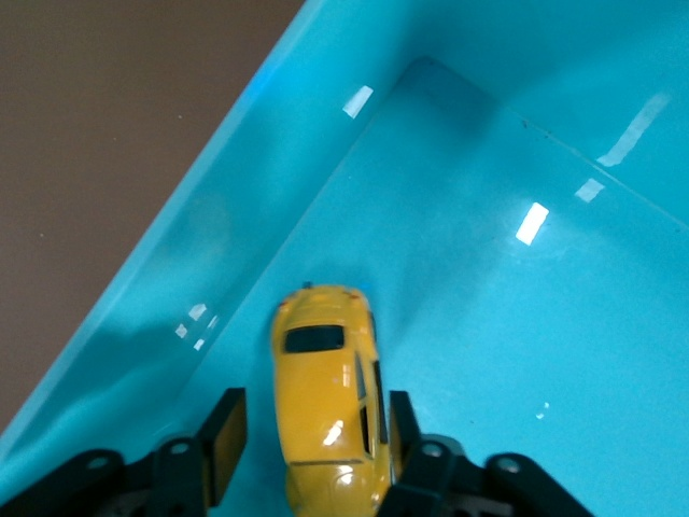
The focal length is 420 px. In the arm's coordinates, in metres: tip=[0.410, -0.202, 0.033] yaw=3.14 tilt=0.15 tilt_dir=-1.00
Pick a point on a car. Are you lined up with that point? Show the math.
Car: pixel (328, 404)
Spot straight below the gripper: (319, 411)
Offset right in the image ≈ 0.004 m
Offset up in the image ≈ 0.004 m
Image right, in the arm's axes = (cos(yaw), sin(yaw)) = (cos(3.14), sin(3.14)) = (-1.000, 0.002)
Image up, in the arm's axes = (-sin(yaw), cos(yaw)) = (-0.002, -1.000)
Move = offset right × image right + offset up × image up = 0.004 × (-1.000, 0.002) + 0.004 × (-0.002, -1.000) = (-0.004, -0.004) m
Target = tip + move = (0.410, -0.202) + (-0.004, -0.004) = (0.406, -0.206) m
Length of the move = √((-0.004)² + (-0.004)²) = 0.006 m
Lined up (within 0.02 m)? 0.006 < 0.02, so yes
